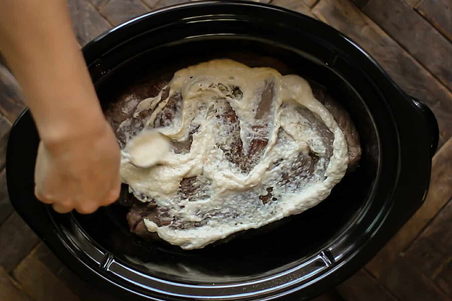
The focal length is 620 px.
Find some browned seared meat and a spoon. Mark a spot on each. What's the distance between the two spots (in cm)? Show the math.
Browned seared meat: at (228, 143), depth ≈ 58.9 cm
Spoon: at (147, 148), depth ≈ 58.0 cm
Gap across the image ≈ 7.6 cm
Depth gap = 58.9 - 58.0 = 0.9 cm
Total distance = √(gap across the image² + depth gap²) = √(7.6² + 0.9²) = 7.7 cm
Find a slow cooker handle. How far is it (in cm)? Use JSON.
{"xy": [429, 123], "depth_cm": 56.7}
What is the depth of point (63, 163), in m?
0.42
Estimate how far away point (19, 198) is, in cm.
53.3
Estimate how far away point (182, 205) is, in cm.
59.0
